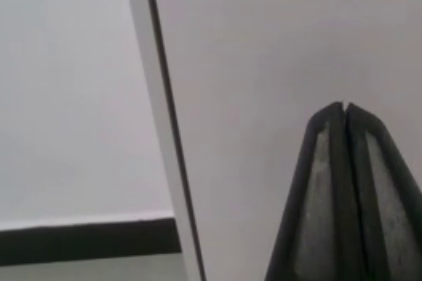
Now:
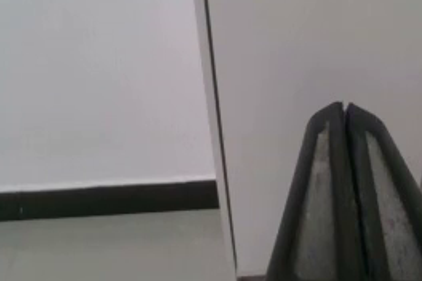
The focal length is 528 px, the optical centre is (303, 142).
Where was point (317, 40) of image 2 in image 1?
[339, 8]
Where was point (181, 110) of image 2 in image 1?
[142, 127]
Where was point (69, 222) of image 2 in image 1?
[2, 273]
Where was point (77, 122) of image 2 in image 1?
out of view
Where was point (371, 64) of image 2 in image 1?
out of view
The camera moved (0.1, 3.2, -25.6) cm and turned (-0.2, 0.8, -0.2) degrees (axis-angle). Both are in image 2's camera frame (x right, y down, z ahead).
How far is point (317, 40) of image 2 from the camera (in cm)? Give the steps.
Same point in image 1: (339, 8)
Lens distortion: small
With the camera's turn undone = (339, 8) rotated by (0.2, -0.8, 0.2) degrees = (332, 6)
Parallax in y = 6 - 40 = -34 px
Pixels from centre = 6 - 142 = -136 px
Depth = (focal length * move down - pixels from centre * move ahead) / parallax = (528 * 3.2 - (-136) * (-25.6)) / (-34) = (1689.6 - 3481.6) / (-34) = -1792 / (-34) = 52.7 cm
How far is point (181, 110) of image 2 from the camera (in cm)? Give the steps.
Same point in image 1: (142, 127)
Lens distortion: small
With the camera's turn undone = (142, 127) rotated by (0.2, -0.8, 0.2) degrees = (134, 125)
Parallax in x = 134 - 181 = -47 px
Pixels from centre = 134 - 303 = -169 px
Depth = (focal length * move right - pixels from centre * move ahead) / parallax = (528 * 0.1 - (-169) * (-25.6)) / (-47) = (52.8 - 4326.4) / (-47) = -4273.6 / (-47) = 90.9 cm
